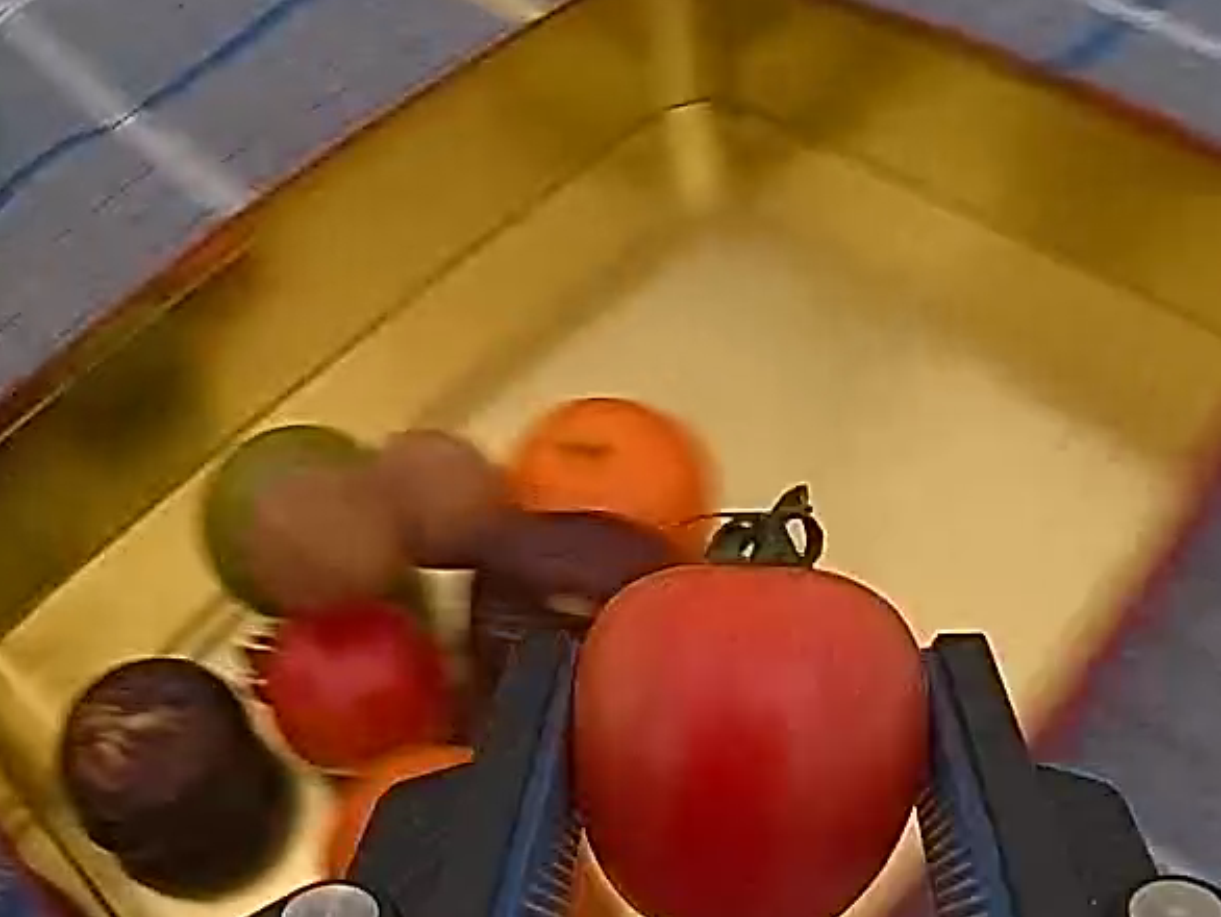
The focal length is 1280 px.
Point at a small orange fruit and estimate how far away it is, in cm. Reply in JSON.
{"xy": [621, 457], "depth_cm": 21.7}
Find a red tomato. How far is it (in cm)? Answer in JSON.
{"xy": [355, 682], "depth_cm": 19.4}
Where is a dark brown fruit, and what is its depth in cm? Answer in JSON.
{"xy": [169, 776], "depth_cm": 18.7}
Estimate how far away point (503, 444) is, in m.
0.261
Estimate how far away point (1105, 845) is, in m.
0.087
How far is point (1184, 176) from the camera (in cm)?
24.7
